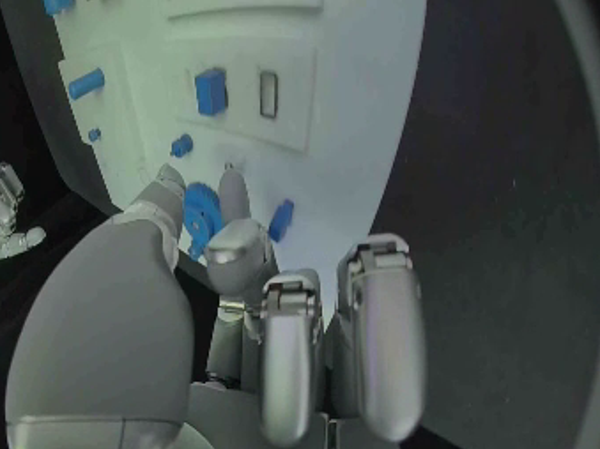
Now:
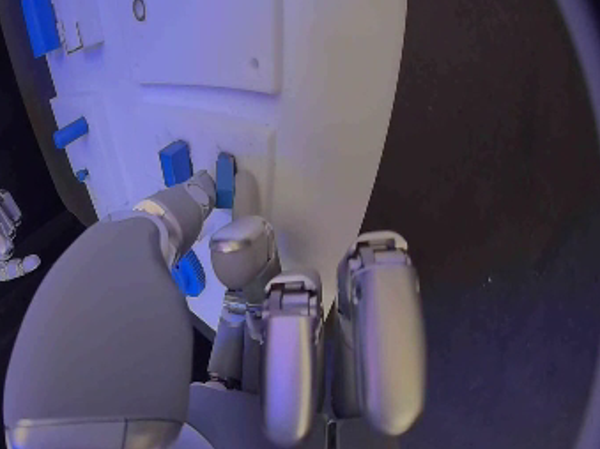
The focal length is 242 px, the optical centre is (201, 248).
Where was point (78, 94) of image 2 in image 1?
[92, 48]
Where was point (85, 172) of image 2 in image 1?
[97, 132]
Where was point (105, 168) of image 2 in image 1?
[120, 122]
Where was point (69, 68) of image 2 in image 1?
[84, 21]
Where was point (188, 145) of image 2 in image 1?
[224, 72]
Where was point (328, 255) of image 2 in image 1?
[369, 173]
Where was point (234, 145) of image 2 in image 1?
[276, 64]
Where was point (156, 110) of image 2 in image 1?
[187, 43]
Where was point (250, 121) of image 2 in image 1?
[292, 39]
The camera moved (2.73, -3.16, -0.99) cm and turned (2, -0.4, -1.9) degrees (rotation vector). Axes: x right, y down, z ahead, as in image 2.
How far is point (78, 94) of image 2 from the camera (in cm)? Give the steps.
Match in image 1: (92, 48)
Lens distortion: too large to triangulate
Estimated depth ≈ 22.2 cm
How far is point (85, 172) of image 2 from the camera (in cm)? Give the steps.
Match in image 1: (97, 132)
Lens distortion: too large to triangulate
Estimated depth ≈ 28.5 cm
